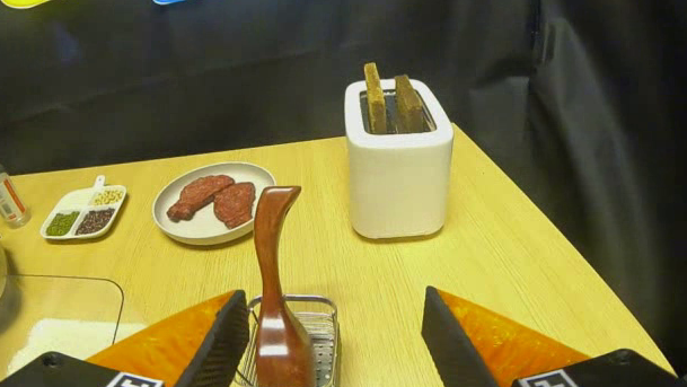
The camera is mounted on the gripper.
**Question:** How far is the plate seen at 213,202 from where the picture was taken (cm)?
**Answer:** 54.8 cm

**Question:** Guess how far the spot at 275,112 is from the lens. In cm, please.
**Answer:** 73.2 cm

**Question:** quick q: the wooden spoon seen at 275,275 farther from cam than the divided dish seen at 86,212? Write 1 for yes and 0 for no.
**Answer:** 0

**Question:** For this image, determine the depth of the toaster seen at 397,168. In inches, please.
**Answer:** 15.3 in

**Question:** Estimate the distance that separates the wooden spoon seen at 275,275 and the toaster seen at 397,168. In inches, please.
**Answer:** 7.6 in

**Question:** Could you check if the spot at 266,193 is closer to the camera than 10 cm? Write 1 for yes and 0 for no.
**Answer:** 0

